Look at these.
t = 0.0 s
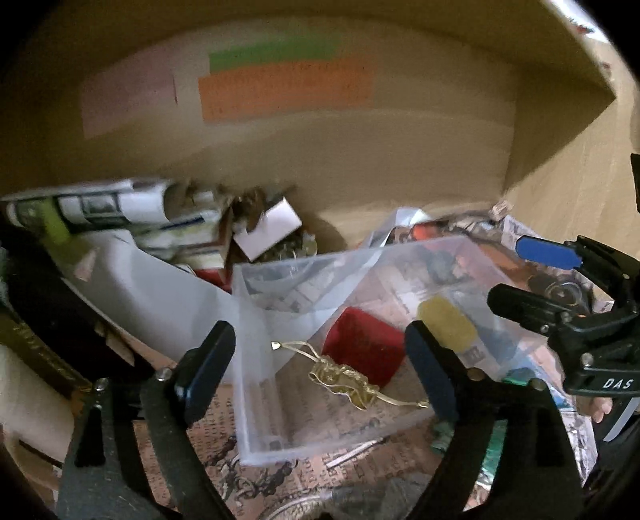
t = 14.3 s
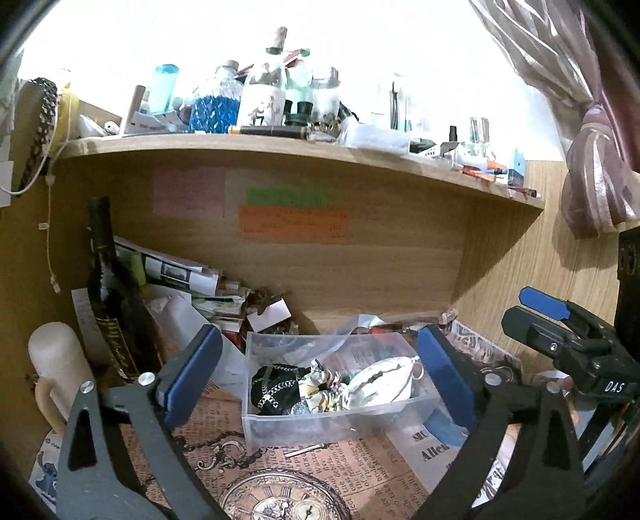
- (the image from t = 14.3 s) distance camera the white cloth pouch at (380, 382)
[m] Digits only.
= 0.27
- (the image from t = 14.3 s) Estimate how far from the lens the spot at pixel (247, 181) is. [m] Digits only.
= 0.41
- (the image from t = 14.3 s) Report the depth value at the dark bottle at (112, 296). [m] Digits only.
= 0.20
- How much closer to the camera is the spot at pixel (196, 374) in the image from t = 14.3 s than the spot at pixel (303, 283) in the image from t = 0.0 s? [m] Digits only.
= 0.20
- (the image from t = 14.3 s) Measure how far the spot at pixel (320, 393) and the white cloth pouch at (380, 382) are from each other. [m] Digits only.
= 0.08
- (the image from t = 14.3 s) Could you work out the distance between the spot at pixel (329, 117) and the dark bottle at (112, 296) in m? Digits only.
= 0.33
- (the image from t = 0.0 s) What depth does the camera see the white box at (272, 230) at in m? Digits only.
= 0.26
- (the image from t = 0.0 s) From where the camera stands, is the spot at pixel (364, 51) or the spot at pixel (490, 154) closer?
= spot at pixel (364, 51)
